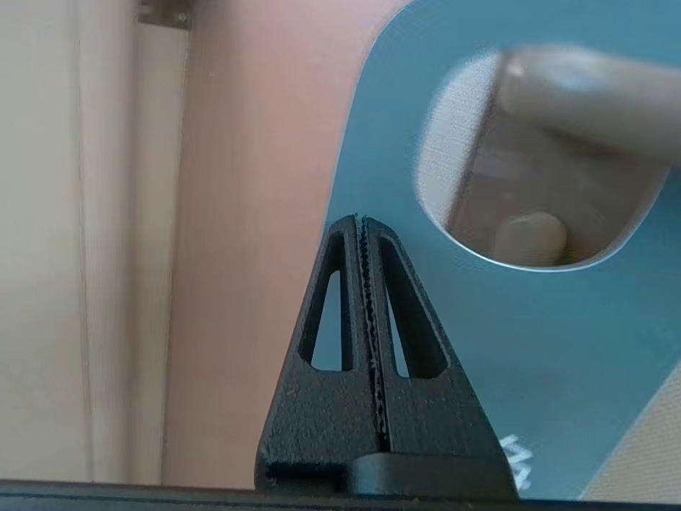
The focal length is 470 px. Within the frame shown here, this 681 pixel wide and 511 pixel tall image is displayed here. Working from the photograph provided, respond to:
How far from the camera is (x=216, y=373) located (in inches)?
19.89

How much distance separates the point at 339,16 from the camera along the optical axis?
29.7 centimetres

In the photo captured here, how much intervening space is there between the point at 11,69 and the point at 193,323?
30.6 centimetres

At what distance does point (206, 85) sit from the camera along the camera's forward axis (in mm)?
444

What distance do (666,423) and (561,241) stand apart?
7.6 centimetres

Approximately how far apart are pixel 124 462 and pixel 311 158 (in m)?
0.506

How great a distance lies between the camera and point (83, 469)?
547mm

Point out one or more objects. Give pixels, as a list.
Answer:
- door handle (629,103)
- brown-grey plate (500,189)
- sign (535,335)

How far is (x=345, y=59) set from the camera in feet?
0.988

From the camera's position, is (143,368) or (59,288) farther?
(143,368)

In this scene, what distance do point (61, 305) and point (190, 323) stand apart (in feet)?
0.467

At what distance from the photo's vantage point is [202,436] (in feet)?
1.834

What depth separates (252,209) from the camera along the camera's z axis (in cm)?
41.0

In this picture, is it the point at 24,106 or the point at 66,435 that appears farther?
the point at 66,435

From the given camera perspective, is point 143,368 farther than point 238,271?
Yes

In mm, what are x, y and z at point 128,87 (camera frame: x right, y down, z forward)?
(-198, -156, 422)

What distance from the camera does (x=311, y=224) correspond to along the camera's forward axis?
13.80 inches

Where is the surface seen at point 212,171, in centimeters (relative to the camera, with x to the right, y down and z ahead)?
(-12.7, -8.3, 45.7)
